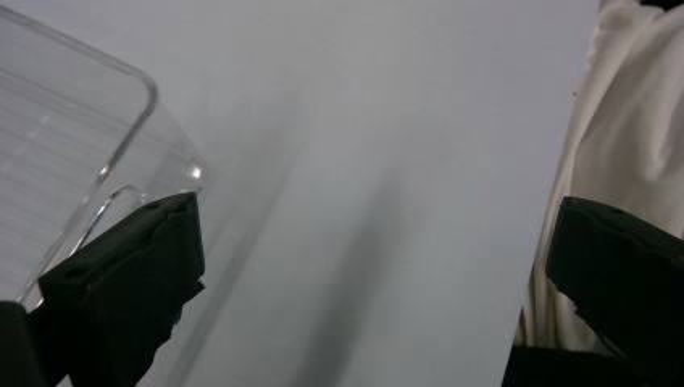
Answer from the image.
**How far is the spot at pixel 212,54 to the spot at pixel 141,194? I need it in mm. Number only.**
92

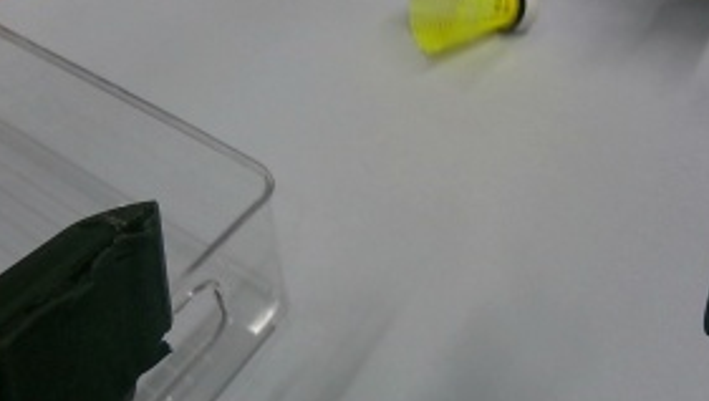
**How far is the spot at pixel 283,124 to the spot at pixel 457,137? I need it in mm. Number only.**
96

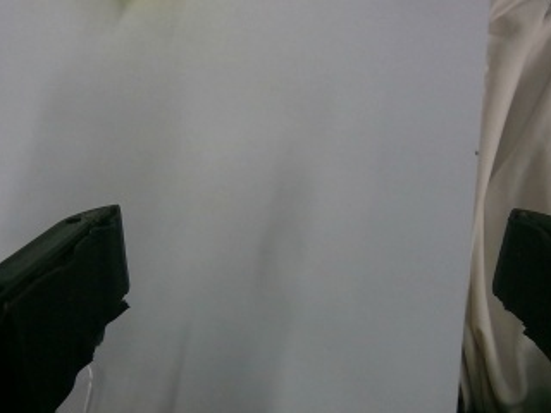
**How far is the spot at pixel 522,243 to the spot at pixel 446,167? I need it in mm. Number only.**
149

